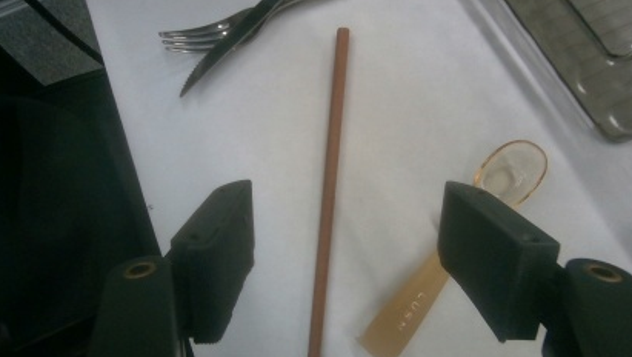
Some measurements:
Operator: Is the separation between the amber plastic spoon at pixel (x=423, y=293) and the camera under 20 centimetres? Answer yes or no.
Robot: Yes.
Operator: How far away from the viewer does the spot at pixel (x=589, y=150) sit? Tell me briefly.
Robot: Close to 18.0 centimetres.
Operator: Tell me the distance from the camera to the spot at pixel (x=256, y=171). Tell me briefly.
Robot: Maybe 18.6 centimetres.
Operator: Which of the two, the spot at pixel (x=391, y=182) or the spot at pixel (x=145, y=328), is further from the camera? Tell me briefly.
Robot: I'd go with the spot at pixel (x=391, y=182).
